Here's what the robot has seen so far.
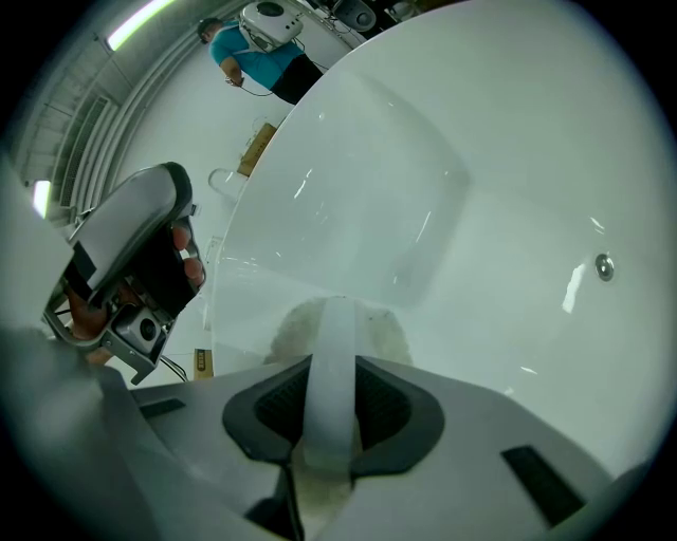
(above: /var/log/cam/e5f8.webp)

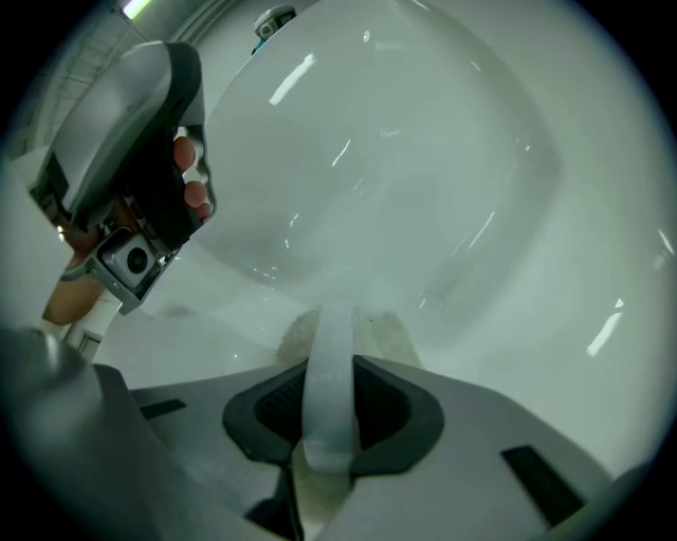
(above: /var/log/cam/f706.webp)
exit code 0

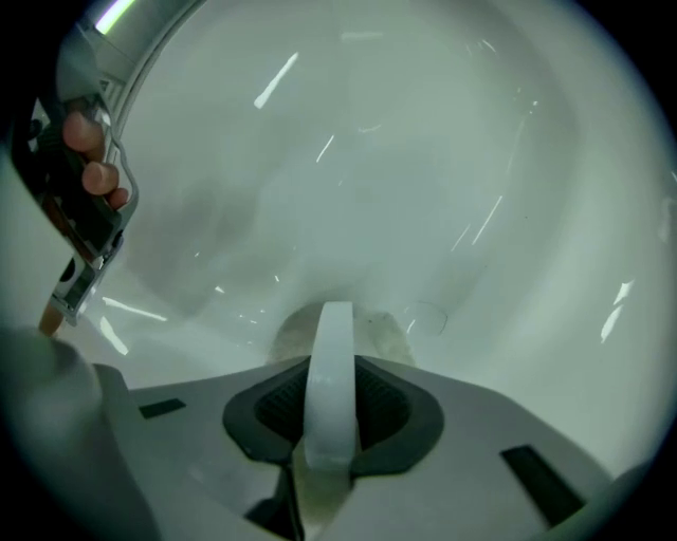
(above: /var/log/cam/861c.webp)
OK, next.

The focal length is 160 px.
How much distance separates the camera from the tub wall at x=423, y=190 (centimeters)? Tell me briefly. The tub wall at x=423, y=190 has a depth from the camera of 13.2 centimetres.
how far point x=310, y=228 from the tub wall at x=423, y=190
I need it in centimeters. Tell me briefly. The direct distance between point x=310, y=228 and the tub wall at x=423, y=190 works out to 11.5 centimetres.
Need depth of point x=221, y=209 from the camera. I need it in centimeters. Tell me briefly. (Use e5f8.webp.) Seen from the camera, point x=221, y=209 lies at a depth of 179.0 centimetres.
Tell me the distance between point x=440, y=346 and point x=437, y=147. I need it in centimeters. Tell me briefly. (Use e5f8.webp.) distance from point x=440, y=346 to point x=437, y=147 is roughly 53.5 centimetres
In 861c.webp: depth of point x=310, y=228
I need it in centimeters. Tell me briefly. The distance from the camera to point x=310, y=228 is 14.2 centimetres.
